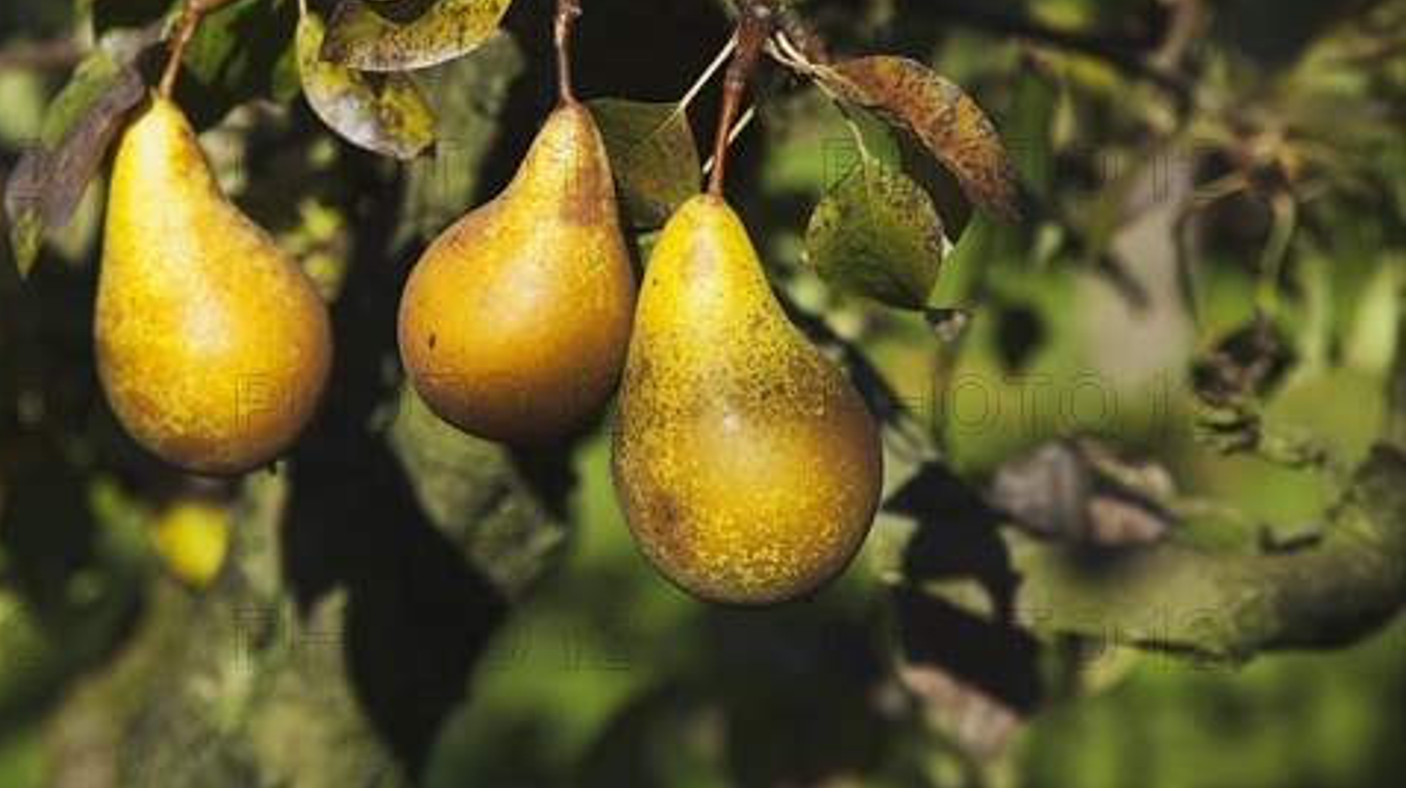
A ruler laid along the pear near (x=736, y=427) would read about 10.0 cm.
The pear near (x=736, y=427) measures 6.2 cm across.
